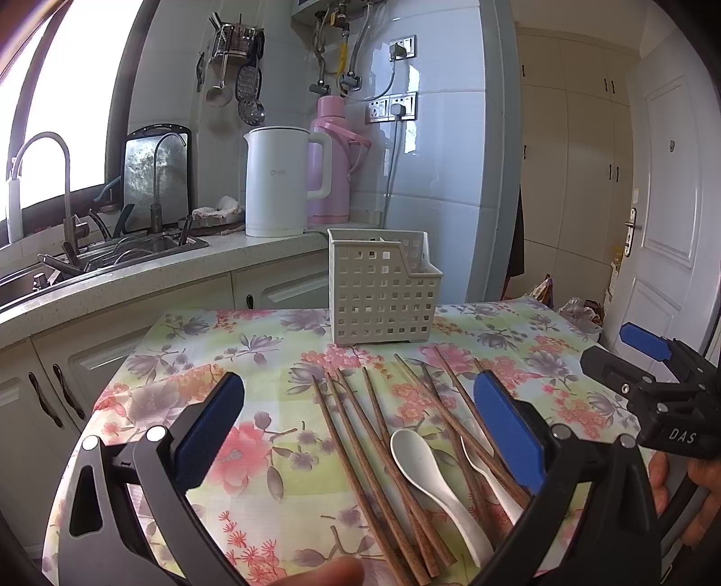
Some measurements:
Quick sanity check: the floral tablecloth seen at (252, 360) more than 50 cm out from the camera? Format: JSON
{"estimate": false}
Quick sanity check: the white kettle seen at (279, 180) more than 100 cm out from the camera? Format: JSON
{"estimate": false}
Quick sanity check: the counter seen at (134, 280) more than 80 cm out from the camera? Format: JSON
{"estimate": false}
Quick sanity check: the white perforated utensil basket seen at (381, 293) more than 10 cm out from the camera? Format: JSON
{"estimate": true}
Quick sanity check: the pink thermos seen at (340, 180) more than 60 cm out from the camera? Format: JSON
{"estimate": true}
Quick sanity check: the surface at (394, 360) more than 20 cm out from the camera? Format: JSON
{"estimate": true}
